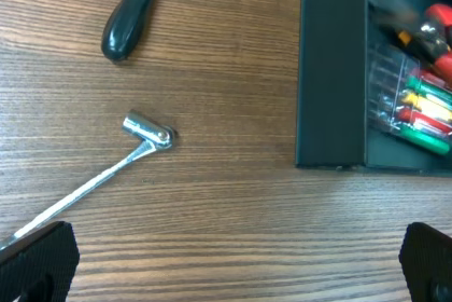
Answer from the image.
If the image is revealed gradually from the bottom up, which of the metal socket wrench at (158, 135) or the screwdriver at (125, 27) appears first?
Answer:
the metal socket wrench
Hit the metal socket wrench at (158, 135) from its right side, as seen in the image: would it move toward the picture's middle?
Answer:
no
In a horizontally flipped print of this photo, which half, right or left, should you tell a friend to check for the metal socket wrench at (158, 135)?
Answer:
right
